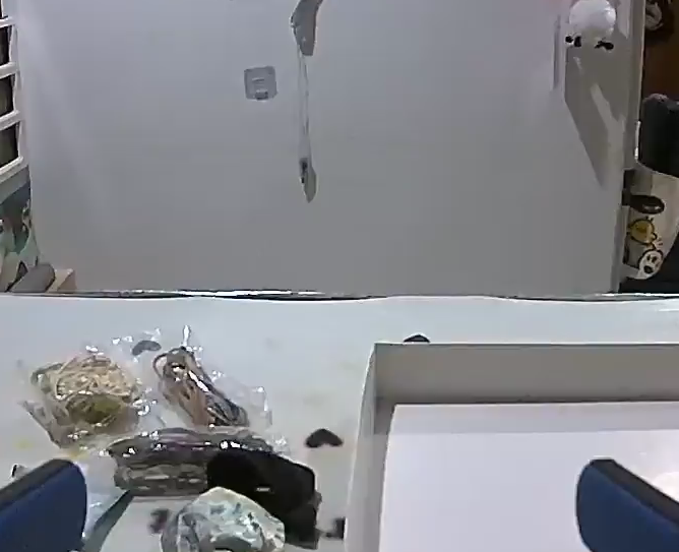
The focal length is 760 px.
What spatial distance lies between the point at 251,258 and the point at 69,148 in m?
0.419

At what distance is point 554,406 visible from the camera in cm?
60.0

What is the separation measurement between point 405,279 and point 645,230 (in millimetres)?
499

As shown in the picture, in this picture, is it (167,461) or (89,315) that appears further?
(89,315)

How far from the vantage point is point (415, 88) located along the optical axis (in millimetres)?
1310

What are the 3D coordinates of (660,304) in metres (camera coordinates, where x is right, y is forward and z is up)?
(0.345, 0.764, -0.030)

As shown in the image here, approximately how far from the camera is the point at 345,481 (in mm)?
530

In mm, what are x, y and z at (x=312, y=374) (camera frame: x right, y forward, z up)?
(-24, 665, -87)

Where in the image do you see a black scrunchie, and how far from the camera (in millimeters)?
(266, 477), 476 millimeters

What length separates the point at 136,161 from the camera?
1.395 metres

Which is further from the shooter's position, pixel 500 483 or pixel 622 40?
pixel 622 40

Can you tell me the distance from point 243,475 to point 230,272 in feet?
3.285

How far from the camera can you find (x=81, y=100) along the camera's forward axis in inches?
53.26

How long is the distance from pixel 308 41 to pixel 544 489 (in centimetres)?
98.7

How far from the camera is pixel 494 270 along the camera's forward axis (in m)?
1.434

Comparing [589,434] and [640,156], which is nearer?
[589,434]

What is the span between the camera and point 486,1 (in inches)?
48.69

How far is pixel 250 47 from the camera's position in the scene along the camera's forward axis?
1.301m
